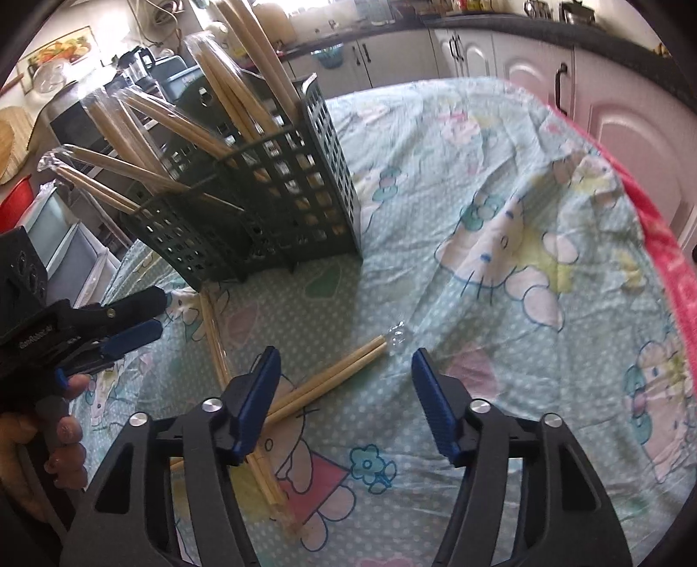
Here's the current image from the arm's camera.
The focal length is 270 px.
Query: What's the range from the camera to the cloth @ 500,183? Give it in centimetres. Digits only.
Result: 19
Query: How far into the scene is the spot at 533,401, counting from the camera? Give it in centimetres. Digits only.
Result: 10
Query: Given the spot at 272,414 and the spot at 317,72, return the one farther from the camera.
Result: spot at 317,72
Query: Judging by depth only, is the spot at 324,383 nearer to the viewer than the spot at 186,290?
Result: Yes
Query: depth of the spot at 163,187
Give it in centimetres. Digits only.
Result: 14
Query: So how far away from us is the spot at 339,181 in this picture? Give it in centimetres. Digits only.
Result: 16
